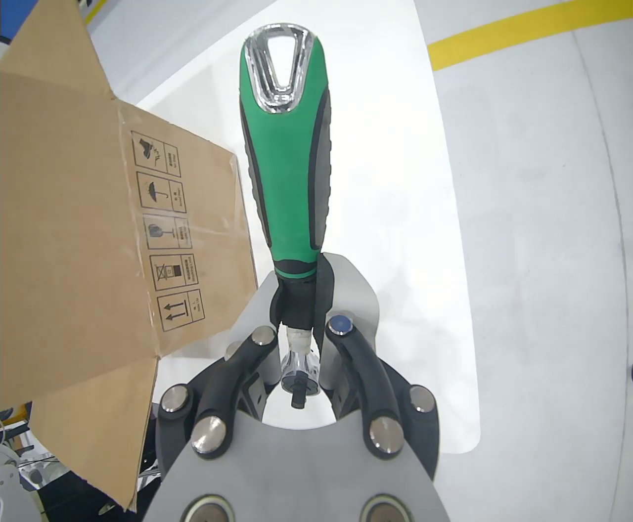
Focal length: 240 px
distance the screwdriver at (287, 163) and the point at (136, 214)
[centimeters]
19.7
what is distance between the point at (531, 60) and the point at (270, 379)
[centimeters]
38.1
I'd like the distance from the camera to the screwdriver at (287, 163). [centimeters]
7.7
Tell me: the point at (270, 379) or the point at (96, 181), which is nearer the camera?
point at (270, 379)
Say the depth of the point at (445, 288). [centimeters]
25.2
